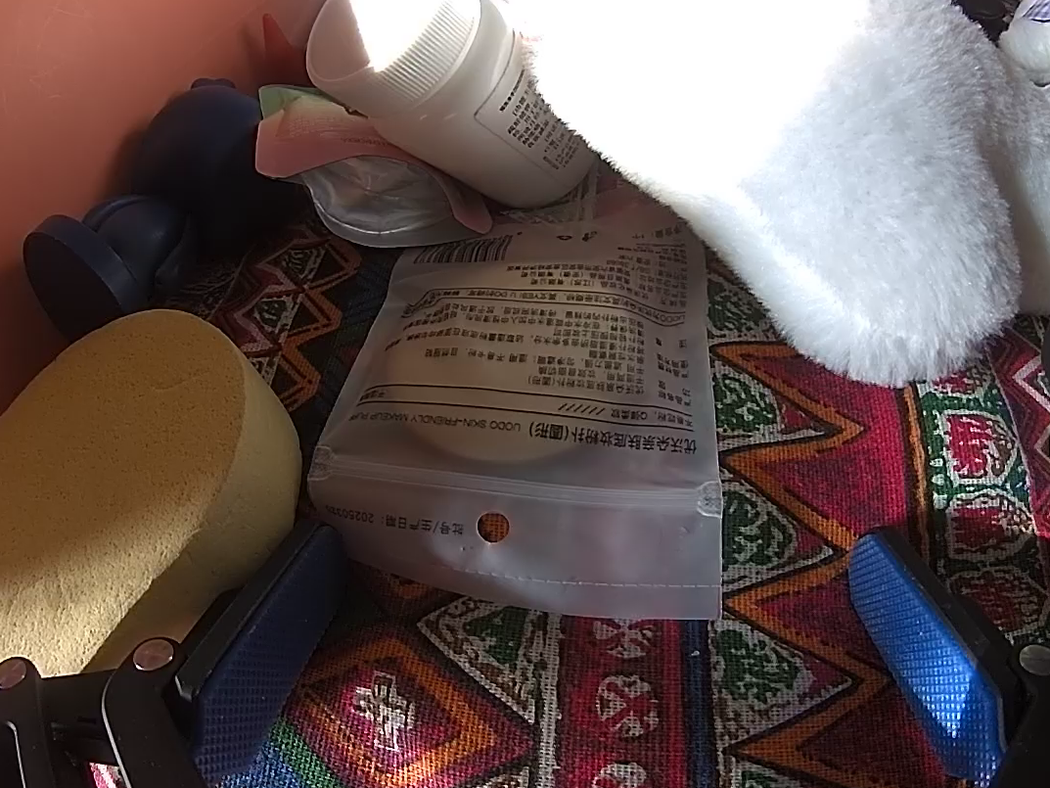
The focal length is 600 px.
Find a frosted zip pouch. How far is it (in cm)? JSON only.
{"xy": [533, 436], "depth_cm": 10.8}
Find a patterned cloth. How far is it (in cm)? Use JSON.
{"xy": [640, 786], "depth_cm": 7.8}
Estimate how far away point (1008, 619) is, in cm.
9.0
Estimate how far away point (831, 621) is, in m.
0.10
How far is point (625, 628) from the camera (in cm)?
9.6
